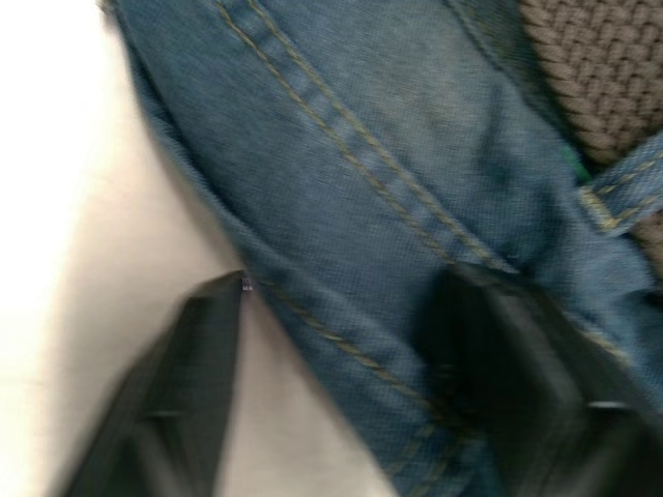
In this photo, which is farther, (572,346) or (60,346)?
(60,346)

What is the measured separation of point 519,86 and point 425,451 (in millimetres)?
90

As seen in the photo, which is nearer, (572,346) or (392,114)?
(572,346)

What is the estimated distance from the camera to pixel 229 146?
0.094 metres

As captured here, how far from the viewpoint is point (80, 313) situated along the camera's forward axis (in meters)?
0.103

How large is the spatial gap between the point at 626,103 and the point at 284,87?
0.081 metres

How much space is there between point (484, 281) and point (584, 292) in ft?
0.085

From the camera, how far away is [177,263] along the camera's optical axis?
4.01 inches

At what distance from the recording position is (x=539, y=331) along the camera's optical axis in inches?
2.58

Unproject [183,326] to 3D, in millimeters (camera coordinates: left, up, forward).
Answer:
(27, -14, 72)

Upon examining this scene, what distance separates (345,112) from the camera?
0.096 meters

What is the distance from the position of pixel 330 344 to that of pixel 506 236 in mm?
49

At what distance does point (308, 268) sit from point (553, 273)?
55 millimetres

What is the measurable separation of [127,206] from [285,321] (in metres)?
0.053

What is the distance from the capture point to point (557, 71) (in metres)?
0.100

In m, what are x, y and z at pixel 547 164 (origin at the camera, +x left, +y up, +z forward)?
(-0.052, 0.020, 0.097)

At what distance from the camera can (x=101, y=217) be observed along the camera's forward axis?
0.345 feet

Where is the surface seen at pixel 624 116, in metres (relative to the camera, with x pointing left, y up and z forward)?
(-0.069, 0.031, 0.095)

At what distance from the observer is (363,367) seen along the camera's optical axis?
0.085m

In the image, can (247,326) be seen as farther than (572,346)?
Yes

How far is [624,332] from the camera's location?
3.54 inches
